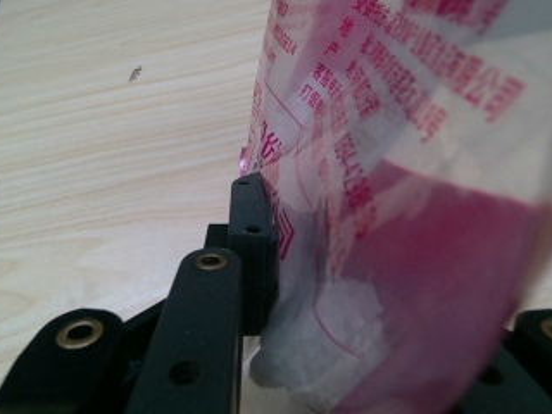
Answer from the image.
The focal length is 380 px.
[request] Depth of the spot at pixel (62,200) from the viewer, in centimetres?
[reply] 18.2 cm
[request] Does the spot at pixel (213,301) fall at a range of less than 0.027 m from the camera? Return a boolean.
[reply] False
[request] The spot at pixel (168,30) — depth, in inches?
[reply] 10.5 in
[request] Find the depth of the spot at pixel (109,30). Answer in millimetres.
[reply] 270 mm
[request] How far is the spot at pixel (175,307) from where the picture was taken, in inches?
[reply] 2.5 in
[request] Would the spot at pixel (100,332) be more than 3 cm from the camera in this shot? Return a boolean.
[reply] True
